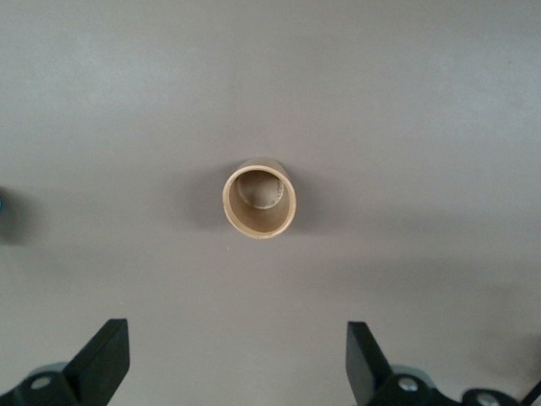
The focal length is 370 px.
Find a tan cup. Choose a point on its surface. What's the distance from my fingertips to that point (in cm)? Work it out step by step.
Where the fingertips would meet: pixel (241, 328), depth: about 16.4 cm
Tan cup: pixel (258, 192), depth: about 52.3 cm
Forward = object depth - fingertip depth = 52.3 - 16.4 = 35.9 cm
Right of the fingertips: about 0.0 cm
Down from the fingertips: about -6.1 cm
Straight-line distance = sqrt(forward^2 + right^2 + down^2) = sqrt(35.9^2 + 0.0^2 + (-6.1)^2) = 36.4 cm
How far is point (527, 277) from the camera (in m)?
0.55
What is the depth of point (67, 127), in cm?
51.3
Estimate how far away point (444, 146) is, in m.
0.51
